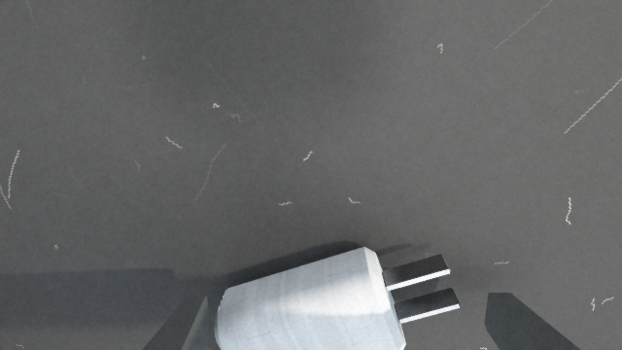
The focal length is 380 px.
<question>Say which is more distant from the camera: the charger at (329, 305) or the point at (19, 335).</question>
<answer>the point at (19, 335)</answer>
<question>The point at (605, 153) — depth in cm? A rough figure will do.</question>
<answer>approximately 10cm</answer>
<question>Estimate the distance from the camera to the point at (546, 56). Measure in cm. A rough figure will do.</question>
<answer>approximately 9cm</answer>
